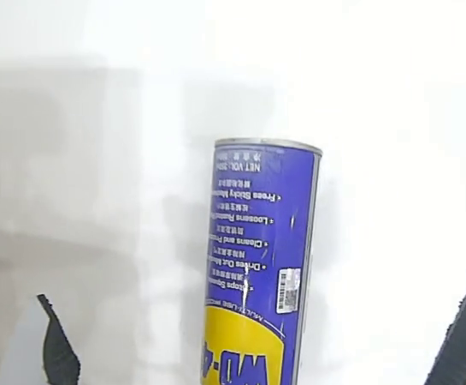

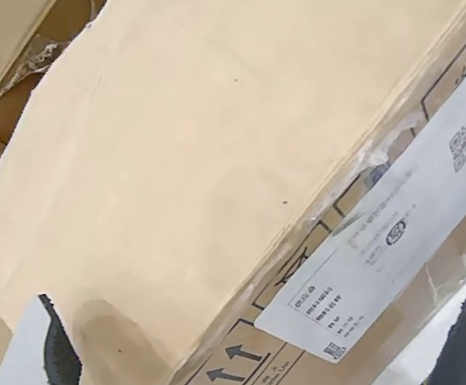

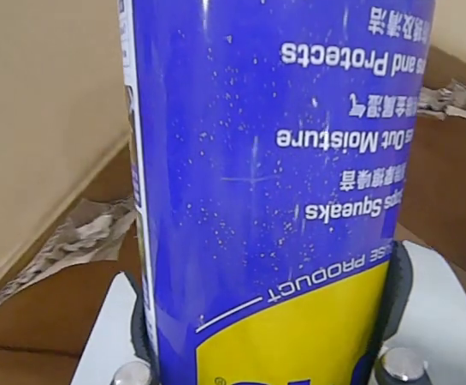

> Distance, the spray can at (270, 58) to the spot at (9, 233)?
16.0cm.
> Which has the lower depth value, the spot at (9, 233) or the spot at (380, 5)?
The spot at (380, 5).
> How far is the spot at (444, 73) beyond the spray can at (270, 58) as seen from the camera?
10.7cm.
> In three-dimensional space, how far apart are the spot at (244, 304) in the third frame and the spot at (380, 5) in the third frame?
5.8cm.
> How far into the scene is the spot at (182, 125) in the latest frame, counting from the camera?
7.5cm.
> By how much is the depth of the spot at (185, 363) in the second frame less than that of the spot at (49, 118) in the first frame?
18.6cm.
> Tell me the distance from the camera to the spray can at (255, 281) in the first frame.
23.4cm.
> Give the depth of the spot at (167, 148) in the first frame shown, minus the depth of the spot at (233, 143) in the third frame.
23.4cm.
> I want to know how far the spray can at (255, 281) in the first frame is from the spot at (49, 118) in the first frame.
19.1cm.
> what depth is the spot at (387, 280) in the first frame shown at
29.2cm.
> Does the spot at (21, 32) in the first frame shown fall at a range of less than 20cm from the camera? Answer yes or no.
No.
